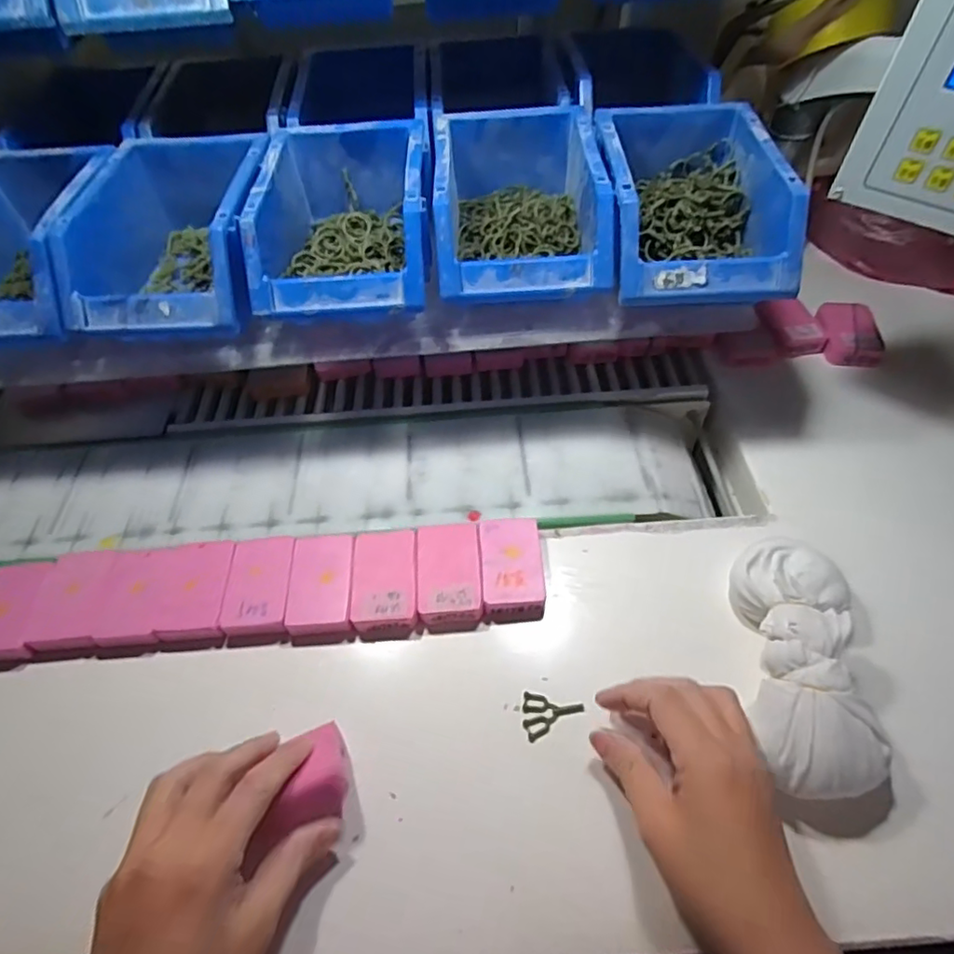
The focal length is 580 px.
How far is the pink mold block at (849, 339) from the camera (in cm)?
57.2
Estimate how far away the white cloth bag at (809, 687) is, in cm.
36.3
